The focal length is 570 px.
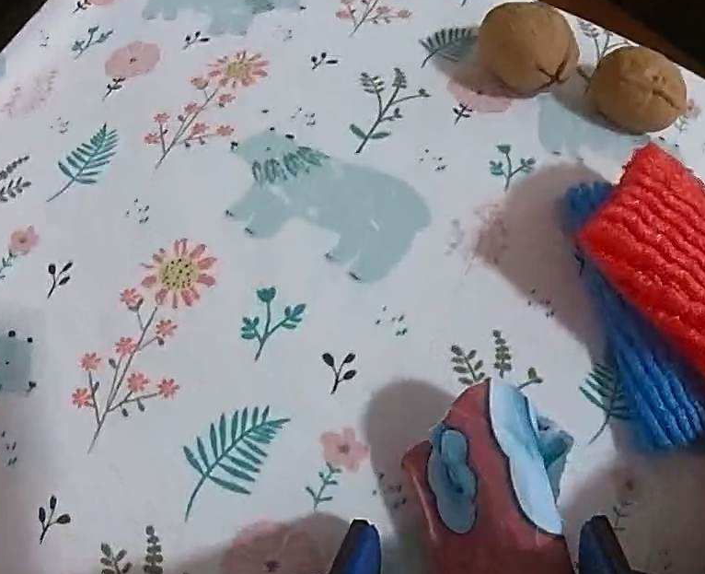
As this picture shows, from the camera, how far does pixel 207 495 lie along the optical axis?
12.7 cm

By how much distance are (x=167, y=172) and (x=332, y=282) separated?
0.066 metres

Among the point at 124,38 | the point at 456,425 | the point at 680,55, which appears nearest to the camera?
the point at 456,425

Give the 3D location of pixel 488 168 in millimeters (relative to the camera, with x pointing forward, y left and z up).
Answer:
(183, -43, 40)

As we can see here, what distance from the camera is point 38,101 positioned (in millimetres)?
186

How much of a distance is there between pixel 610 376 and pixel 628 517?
42 mm

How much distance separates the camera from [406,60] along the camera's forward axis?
0.206m

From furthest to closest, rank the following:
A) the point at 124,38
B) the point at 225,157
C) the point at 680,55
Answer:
the point at 680,55 > the point at 124,38 > the point at 225,157

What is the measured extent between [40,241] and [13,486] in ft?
0.236

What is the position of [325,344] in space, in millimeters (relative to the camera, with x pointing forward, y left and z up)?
(149, 7, -15)

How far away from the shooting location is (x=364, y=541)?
0.105 m

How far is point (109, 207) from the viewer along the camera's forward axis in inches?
6.48

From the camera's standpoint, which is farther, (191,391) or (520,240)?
(520,240)

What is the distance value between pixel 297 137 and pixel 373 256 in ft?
0.168

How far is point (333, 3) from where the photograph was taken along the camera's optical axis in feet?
0.715

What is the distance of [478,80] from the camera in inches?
8.03

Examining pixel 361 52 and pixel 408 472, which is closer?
pixel 408 472

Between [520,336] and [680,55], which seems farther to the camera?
[680,55]

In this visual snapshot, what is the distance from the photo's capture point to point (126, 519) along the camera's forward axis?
12.3 centimetres

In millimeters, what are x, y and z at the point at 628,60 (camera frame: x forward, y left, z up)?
(185, -97, 90)

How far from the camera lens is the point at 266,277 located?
157 millimetres

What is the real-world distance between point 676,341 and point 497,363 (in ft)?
0.166
